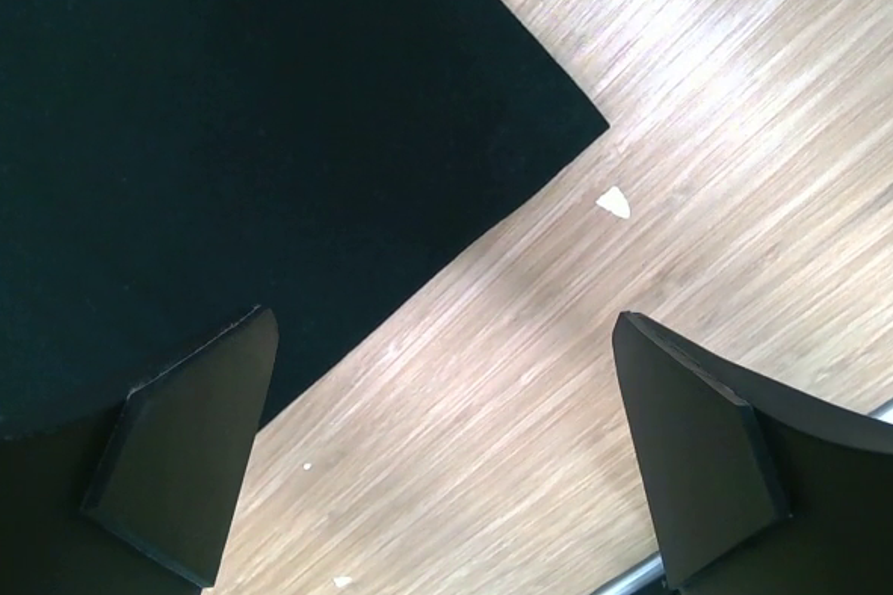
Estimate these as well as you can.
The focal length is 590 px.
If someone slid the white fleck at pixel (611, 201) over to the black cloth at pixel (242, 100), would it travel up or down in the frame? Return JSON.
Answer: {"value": "up"}
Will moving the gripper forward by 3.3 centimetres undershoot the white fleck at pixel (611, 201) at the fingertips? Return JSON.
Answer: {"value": true}
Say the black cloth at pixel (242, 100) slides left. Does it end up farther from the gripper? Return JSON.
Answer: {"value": true}
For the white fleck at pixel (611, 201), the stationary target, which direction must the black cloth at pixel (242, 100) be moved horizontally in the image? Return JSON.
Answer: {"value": "right"}
